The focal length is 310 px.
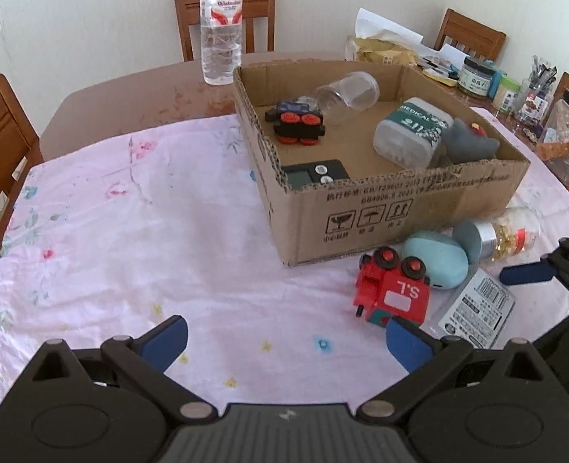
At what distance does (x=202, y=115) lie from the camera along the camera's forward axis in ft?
1.278

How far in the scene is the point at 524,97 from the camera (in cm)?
45.2

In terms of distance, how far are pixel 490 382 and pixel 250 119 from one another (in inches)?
9.72

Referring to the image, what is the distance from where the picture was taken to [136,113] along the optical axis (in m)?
0.401

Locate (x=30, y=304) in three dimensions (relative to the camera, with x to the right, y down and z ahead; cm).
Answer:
(-21.4, 5.8, 18.9)

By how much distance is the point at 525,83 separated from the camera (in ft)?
1.440

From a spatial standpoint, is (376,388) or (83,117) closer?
(376,388)

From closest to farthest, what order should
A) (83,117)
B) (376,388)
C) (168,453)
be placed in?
1. (168,453)
2. (376,388)
3. (83,117)

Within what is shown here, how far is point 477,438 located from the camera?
41 millimetres

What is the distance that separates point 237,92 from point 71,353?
1.000 ft

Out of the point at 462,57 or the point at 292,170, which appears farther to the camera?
the point at 462,57

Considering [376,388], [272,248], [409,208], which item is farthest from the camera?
[272,248]

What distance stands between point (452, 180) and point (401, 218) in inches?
1.96

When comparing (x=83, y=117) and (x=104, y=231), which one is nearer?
(x=104, y=231)

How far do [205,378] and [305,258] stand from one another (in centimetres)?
10.9

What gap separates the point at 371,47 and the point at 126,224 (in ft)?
1.730

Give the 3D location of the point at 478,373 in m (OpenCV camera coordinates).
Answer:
(0.061, 0.044, 0.075)

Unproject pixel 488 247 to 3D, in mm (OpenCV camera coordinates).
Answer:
(166, 11, 212)

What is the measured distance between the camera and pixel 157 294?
0.206 meters

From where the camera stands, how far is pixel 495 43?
928mm

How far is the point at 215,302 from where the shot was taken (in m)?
0.206

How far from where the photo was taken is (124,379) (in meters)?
0.070
